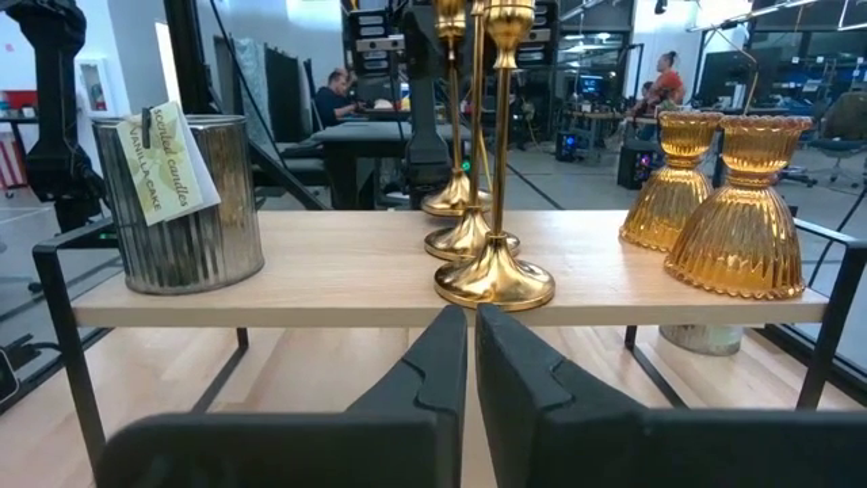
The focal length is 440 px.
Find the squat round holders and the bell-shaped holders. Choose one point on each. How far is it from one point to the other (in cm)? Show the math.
Squat round holders: pixel (176, 201), depth ≈ 22.2 cm
Bell-shaped holders: pixel (741, 210), depth ≈ 24.0 cm
Gap in the image plane ≈ 30.0 cm
Depth gap = 24.0 − 22.2 = 1.8 cm
Straight-line distance = √(gap in the image plane² + depth gap²) = √(30.0² + 1.8²) = 30.1 cm
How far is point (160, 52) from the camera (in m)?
4.703
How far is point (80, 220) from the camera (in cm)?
72.3
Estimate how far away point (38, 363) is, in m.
0.426
